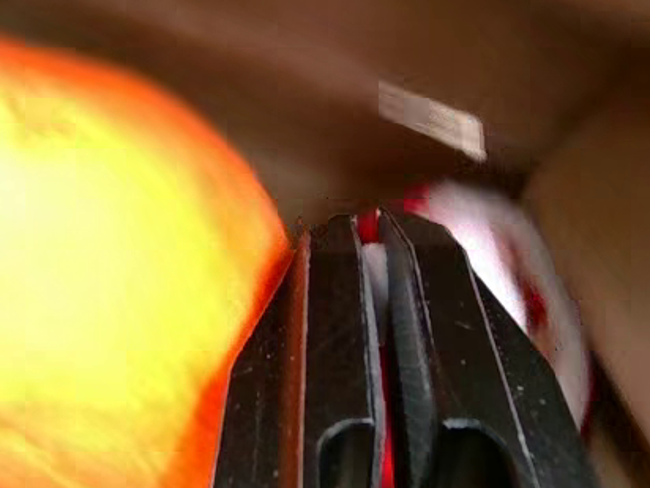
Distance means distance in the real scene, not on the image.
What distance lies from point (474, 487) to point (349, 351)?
1.8cm

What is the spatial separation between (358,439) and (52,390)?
0.037m

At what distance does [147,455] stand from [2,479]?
0.059ft

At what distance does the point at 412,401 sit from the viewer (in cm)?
6.5

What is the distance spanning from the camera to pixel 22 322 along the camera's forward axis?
7.1cm

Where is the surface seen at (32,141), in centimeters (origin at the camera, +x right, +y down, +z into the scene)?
(-3.5, -1.2, 7.5)

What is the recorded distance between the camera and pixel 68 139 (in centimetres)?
7.6

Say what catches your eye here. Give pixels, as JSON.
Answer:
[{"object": "red-and-white Santa plush", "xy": [502, 274]}]

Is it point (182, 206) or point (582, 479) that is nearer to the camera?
point (582, 479)

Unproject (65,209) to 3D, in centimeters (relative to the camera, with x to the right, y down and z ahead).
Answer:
(-3.1, -0.4, 7.3)

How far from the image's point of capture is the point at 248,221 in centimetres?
9.1

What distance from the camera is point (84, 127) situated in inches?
3.09

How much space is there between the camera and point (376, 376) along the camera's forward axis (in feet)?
0.213

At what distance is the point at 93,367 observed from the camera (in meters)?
0.073

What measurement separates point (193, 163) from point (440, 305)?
41 mm

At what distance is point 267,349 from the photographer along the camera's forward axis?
69 millimetres
